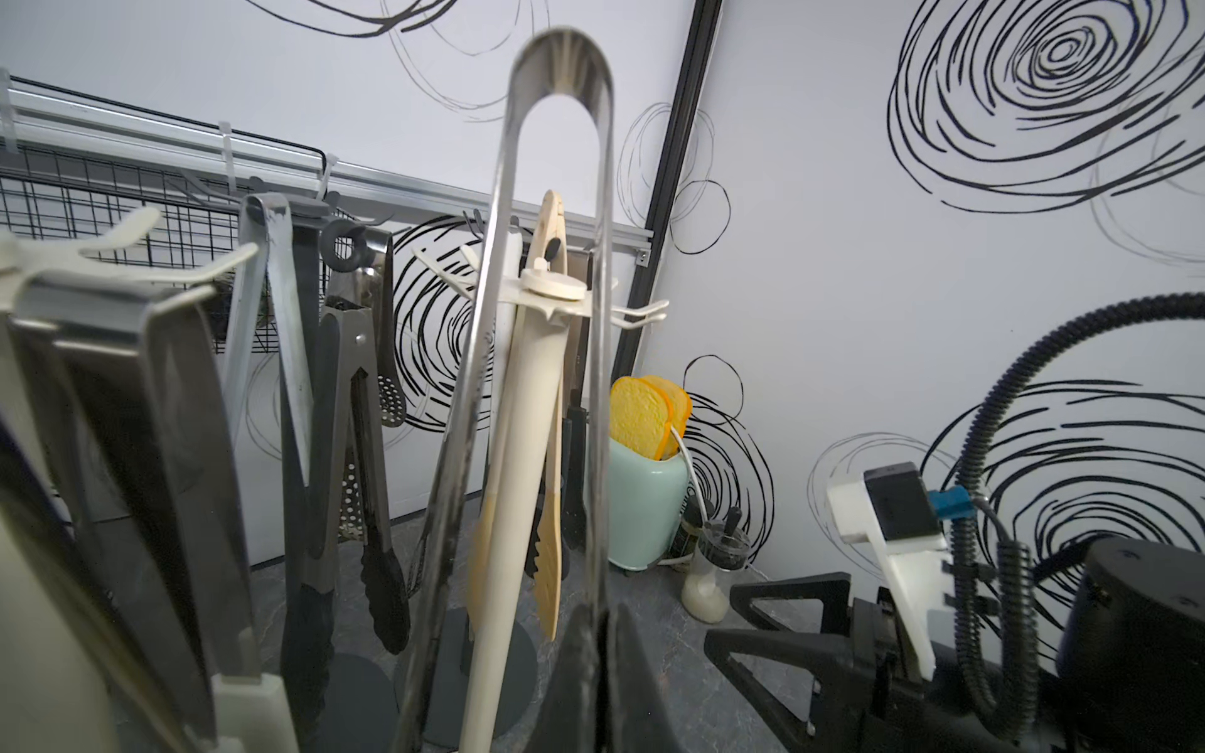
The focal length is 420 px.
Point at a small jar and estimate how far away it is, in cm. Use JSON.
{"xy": [722, 553], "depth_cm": 52.4}
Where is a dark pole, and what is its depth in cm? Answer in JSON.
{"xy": [625, 359], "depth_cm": 84.8}
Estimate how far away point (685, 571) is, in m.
0.622
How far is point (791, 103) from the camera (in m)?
0.606
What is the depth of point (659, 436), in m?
0.573
